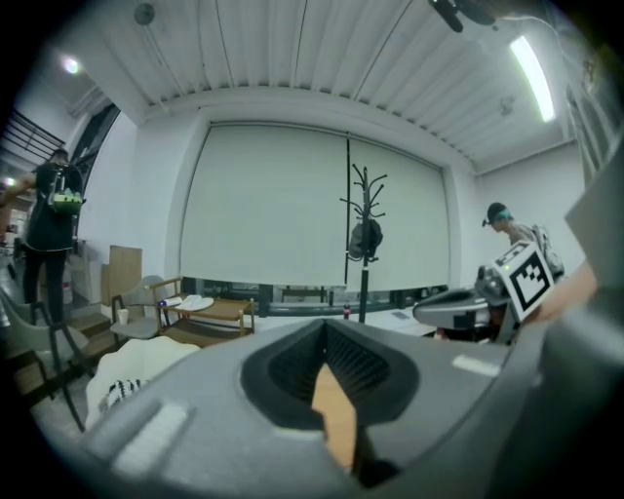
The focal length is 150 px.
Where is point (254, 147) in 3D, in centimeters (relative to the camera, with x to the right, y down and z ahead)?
(-67.5, -105.7, 132.8)

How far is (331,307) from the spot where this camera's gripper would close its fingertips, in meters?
1.646

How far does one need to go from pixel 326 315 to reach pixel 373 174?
1.683 metres

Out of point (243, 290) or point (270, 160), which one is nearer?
point (270, 160)

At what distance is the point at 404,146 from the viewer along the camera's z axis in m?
1.620

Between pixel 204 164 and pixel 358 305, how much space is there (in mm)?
2359

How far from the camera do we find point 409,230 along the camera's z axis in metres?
1.618

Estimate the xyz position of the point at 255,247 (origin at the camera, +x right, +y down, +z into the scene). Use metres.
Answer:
(-0.575, 0.006, 1.299)

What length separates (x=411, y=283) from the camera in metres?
1.597

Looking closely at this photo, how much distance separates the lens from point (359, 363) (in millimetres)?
68

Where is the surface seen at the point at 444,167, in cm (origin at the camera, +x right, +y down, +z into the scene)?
(205.9, -130.1, 179.4)

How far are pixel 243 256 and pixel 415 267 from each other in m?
1.933

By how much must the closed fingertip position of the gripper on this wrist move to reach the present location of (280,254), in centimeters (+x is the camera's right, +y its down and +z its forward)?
(-36.0, 2.5, 123.0)

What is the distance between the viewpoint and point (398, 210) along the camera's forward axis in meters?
1.597

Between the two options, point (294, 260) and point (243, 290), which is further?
point (243, 290)

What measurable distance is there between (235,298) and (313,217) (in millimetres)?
1336

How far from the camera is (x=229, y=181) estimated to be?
1269 mm

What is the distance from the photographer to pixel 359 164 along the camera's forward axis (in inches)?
60.54

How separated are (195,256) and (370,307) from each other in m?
1.938

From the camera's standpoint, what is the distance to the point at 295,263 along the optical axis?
53.68 inches

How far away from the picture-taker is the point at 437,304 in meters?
0.162

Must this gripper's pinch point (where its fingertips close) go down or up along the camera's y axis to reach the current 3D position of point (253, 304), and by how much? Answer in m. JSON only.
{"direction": "down", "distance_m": 0.361}

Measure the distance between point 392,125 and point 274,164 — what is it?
1513 millimetres

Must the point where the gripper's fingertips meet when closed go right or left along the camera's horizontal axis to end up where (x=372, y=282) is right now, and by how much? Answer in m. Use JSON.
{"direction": "right", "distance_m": 0.574}
